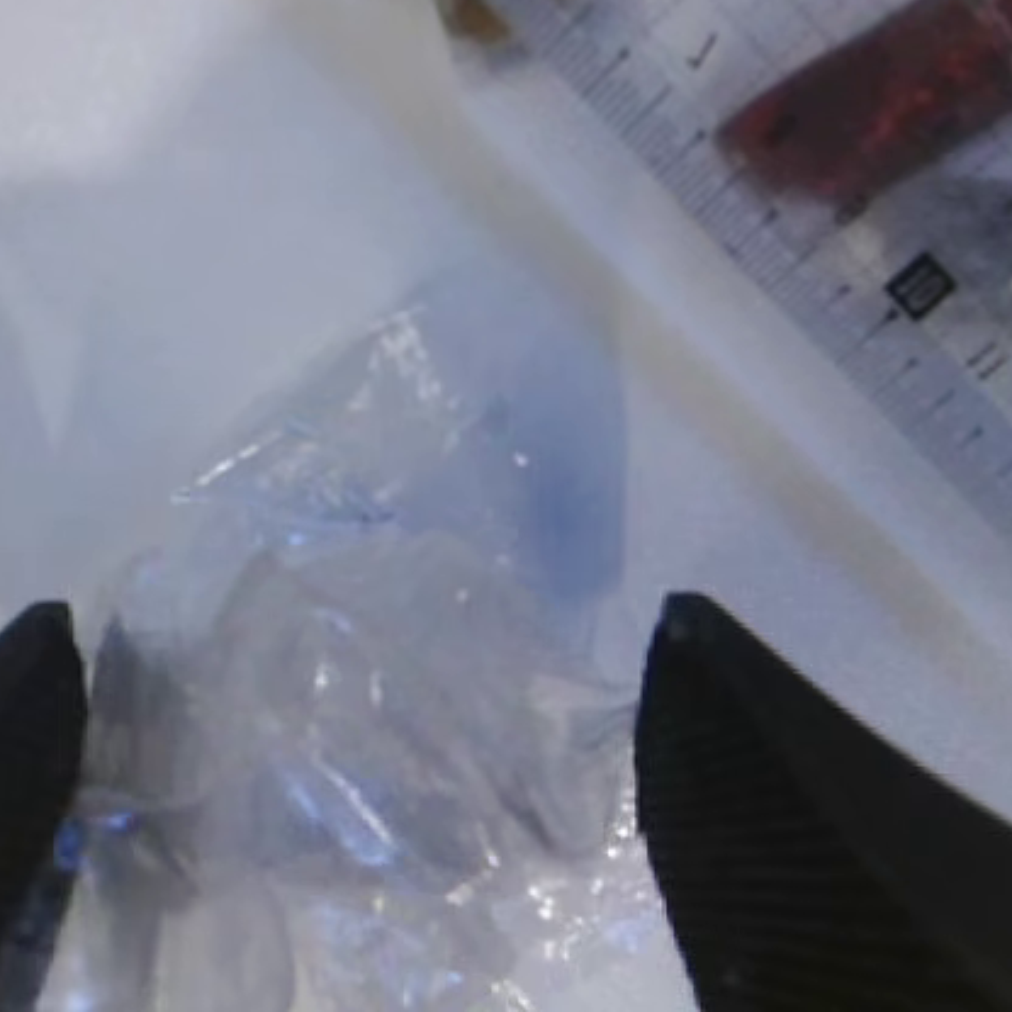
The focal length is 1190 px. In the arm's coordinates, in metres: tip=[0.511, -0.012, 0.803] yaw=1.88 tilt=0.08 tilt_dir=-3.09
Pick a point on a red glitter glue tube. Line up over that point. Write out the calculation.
Red glitter glue tube: at (952, 40)
Spot straight below the gripper: (356, 588)
Offset right in the image ≈ 0.054 m
Offset up in the image ≈ 0.057 m
Image right, in the arm's axes = (cos(yaw), sin(yaw)) = (cos(1.88), sin(1.88)) = (-0.304, 0.953)
Image up, in the arm's axes = (-sin(yaw), cos(yaw)) = (-0.953, -0.304)
Move = offset right × image right + offset up × image up = 0.054 × (-0.304, 0.953) + 0.057 × (-0.953, -0.304) = (-0.071, 0.034) m
Goal = tip + move = (0.511, -0.012) + (-0.071, 0.034) = (0.440, 0.022) m
Length of the move = √((-0.071)² + 0.034²) = 0.079 m
Lined up before moving (within 0.02 m)? 0.079 ≥ 0.02, so no
